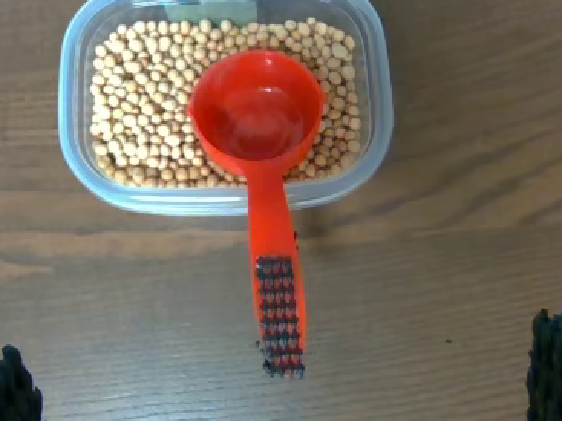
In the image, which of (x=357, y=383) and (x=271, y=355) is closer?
(x=271, y=355)

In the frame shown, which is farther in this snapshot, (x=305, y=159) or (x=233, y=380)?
(x=233, y=380)

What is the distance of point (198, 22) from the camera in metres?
0.266

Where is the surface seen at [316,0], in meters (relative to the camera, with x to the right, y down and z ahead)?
(0.018, -0.109, 0.257)

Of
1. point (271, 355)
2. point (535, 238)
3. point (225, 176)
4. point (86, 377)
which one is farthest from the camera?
point (535, 238)

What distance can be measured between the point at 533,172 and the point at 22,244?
12.49 inches

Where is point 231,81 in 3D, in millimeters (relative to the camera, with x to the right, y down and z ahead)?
(-26, -67, 259)

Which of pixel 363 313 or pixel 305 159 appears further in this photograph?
pixel 363 313

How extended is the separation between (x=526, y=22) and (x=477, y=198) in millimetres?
125

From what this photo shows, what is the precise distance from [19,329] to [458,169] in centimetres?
28.3

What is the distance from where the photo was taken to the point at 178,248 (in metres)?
0.298

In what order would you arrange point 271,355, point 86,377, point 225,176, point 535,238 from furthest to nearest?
point 535,238 → point 86,377 → point 225,176 → point 271,355

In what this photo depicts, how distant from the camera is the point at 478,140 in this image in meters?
0.315

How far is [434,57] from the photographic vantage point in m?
0.322

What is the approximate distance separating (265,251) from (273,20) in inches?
5.22

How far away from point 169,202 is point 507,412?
0.741ft

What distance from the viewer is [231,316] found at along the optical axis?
0.962 feet

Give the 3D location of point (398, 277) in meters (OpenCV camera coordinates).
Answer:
(0.070, 0.040, 0.300)

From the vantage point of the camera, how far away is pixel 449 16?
1.074ft

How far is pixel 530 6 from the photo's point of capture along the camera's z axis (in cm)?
33.0

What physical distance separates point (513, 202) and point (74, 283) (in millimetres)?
271

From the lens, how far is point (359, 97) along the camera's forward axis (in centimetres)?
25.9

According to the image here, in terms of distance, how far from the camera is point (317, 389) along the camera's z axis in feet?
0.947
